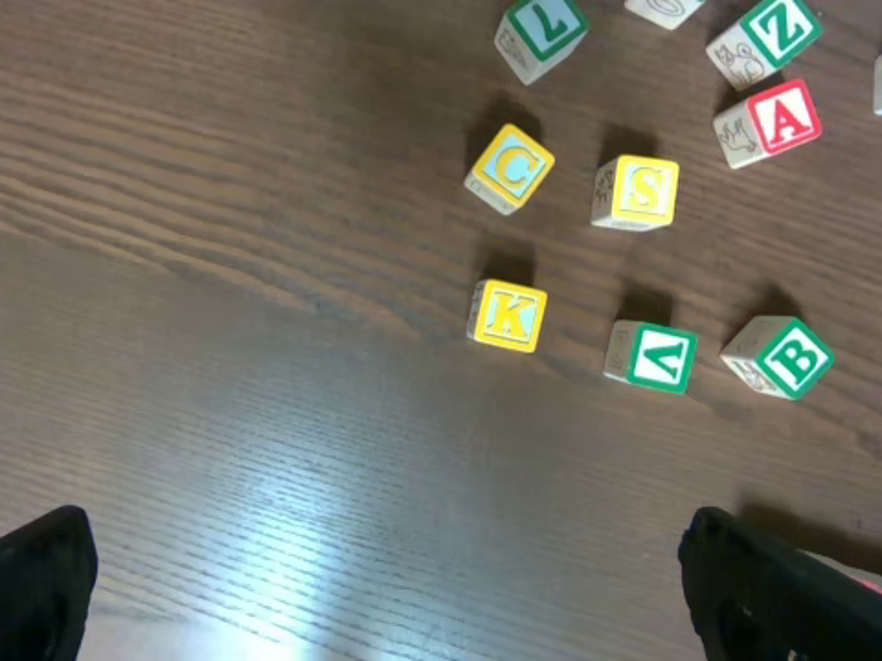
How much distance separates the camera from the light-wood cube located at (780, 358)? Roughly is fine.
29 centimetres

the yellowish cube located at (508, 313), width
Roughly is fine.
3 centimetres

